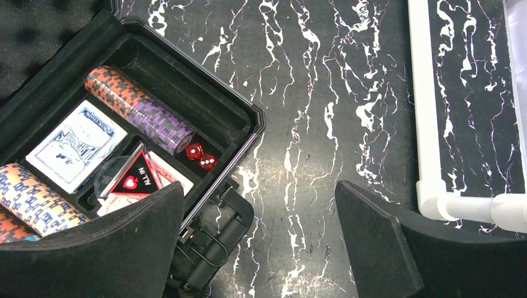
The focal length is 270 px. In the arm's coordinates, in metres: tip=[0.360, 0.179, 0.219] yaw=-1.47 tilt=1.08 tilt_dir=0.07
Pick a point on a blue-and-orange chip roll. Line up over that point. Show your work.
Blue-and-orange chip roll: at (31, 202)
Going straight down, the gripper lands at: (251, 198)
Error right in the image ≈ -0.231 m
Error up in the image ≈ -0.006 m
Image right, in the arm's axes = (cos(yaw), sin(yaw)) = (cos(-1.47), sin(-1.47)) = (0.101, -0.995)
Image up, in the arm's axes = (-sin(yaw), cos(yaw)) = (0.995, 0.101)
Move = error right * image right + error up * image up = -0.231 * (0.101, -0.995) + (-0.006) * (0.995, 0.101) = (-0.029, 0.229) m
New position = tip + move = (0.360, 0.179) + (-0.029, 0.229) = (0.331, 0.408) m
Distance to move = sqrt((-0.029)^2 + 0.229^2) = 0.231 m
Lined up before moving (within 0.02 m)? 0.231 >= 0.02, so no
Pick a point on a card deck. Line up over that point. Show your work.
Card deck: at (74, 146)
Going straight down, the gripper lands at: (251, 198)
Error right in the image ≈ -0.203 m
Error up in the image ≈ 0.058 m
Image right, in the arm's axes = (cos(yaw), sin(yaw)) = (cos(-1.47), sin(-1.47)) = (0.101, -0.995)
Image up, in the arm's axes = (-sin(yaw), cos(yaw)) = (0.995, 0.101)
Move = error right * image right + error up * image up = -0.203 * (0.101, -0.995) + 0.058 * (0.995, 0.101) = (0.037, 0.208) m
New position = tip + move = (0.360, 0.179) + (0.037, 0.208) = (0.397, 0.387) m
Distance to move = sqrt(0.037^2 + 0.208^2) = 0.211 m
Lined up before moving (within 0.02 m)? 0.211 >= 0.02, so no
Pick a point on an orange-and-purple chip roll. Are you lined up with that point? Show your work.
Orange-and-purple chip roll: at (140, 112)
Going straight down, the gripper lands at: (251, 198)
Error right in the image ≈ -0.128 m
Error up in the image ≈ 0.095 m
Image right, in the arm's axes = (cos(yaw), sin(yaw)) = (cos(-1.47), sin(-1.47)) = (0.101, -0.995)
Image up, in the arm's axes = (-sin(yaw), cos(yaw)) = (0.995, 0.101)
Move = error right * image right + error up * image up = -0.128 * (0.101, -0.995) + 0.095 * (0.995, 0.101) = (0.082, 0.137) m
New position = tip + move = (0.360, 0.179) + (0.082, 0.137) = (0.442, 0.316) m
Distance to move = sqrt(0.082^2 + 0.137^2) = 0.160 m
Lined up (within 0.02 m)? 0.160 >= 0.02, so no
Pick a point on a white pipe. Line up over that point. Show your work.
White pipe: at (422, 105)
Going straight down, the gripper lands at: (251, 198)
Error right in the image ≈ 0.235 m
Error up in the image ≈ 0.125 m
Image right, in the arm's axes = (cos(yaw), sin(yaw)) = (cos(-1.47), sin(-1.47)) = (0.101, -0.995)
Image up, in the arm's axes = (-sin(yaw), cos(yaw)) = (0.995, 0.101)
Move = error right * image right + error up * image up = 0.235 * (0.101, -0.995) + 0.125 * (0.995, 0.101) = (0.148, -0.221) m
New position = tip + move = (0.360, 0.179) + (0.148, -0.221) = (0.508, -0.042) m
Distance to move = sqrt(0.148^2 + (-0.221)^2) = 0.266 m
Lined up before moving (within 0.02 m)? 0.266 >= 0.02, so no
